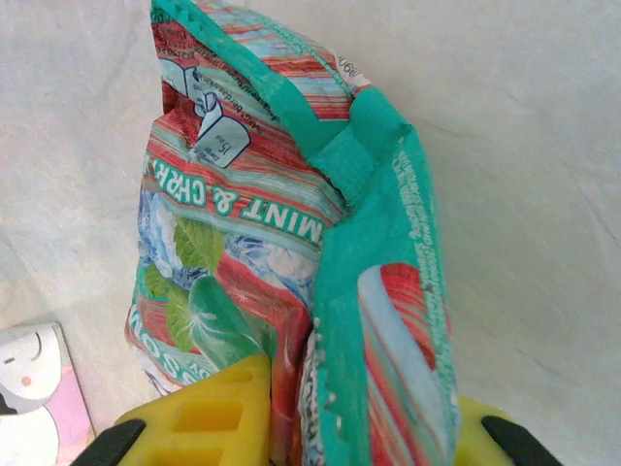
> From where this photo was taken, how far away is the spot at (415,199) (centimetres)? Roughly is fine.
6 centimetres
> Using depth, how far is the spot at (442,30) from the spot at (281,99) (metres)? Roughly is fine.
0.04 metres
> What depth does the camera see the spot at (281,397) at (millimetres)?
67 millimetres
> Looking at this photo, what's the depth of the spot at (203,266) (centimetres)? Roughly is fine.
9 centimetres
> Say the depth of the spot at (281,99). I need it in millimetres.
79 millimetres
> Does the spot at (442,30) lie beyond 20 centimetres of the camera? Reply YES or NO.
NO
